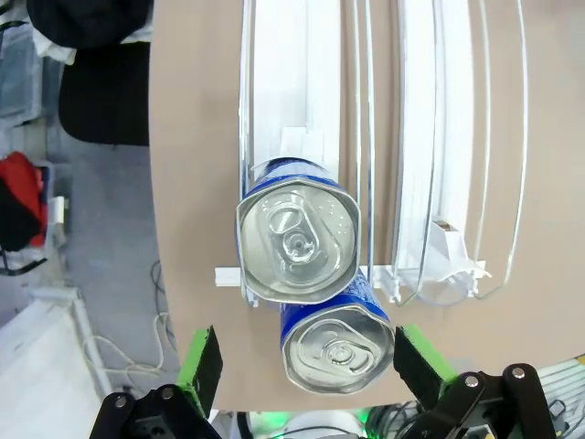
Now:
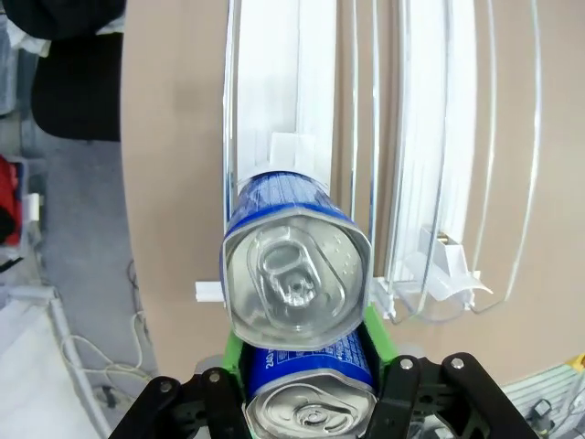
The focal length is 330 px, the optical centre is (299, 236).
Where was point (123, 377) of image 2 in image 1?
[144, 377]
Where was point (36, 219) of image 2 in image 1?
[60, 221]
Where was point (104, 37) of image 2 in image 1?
[128, 45]
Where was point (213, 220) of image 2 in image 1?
[232, 210]
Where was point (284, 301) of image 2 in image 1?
[288, 257]
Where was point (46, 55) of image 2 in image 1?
[71, 63]
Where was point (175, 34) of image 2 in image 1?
[197, 44]
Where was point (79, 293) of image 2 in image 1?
[103, 294]
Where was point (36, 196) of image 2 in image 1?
[61, 199]
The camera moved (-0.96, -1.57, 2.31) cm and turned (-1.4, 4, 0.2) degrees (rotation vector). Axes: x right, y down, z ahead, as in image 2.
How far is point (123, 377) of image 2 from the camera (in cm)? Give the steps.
In image 1: (144, 377)
Lens distortion: too large to triangulate
Depth by eye: about 131.3 cm
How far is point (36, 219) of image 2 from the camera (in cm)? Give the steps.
In image 1: (60, 221)
Lens distortion: too large to triangulate
Depth by eye: about 96.4 cm
